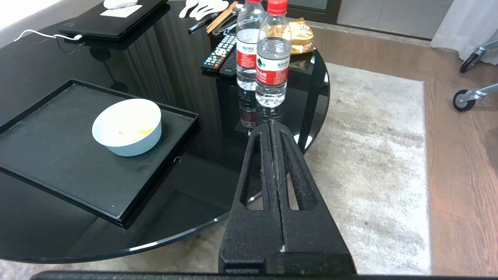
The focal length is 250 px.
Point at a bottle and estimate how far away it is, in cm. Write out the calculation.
Position in the image: (274, 37)
Edges: (257, 52), (290, 54)
Apparent span = √((290 − 257)² + (54 − 52)²) = 33 px
True span ≈ 6.1 cm
Depth = focal length × true span / apparent span = 250 × 6.1 / 33 = 46.2 cm
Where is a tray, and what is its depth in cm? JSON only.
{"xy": [54, 156], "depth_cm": 44.4}
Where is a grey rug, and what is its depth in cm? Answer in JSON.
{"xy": [365, 156], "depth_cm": 103.9}
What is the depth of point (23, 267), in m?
0.754
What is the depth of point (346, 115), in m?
1.198
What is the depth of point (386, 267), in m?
0.770
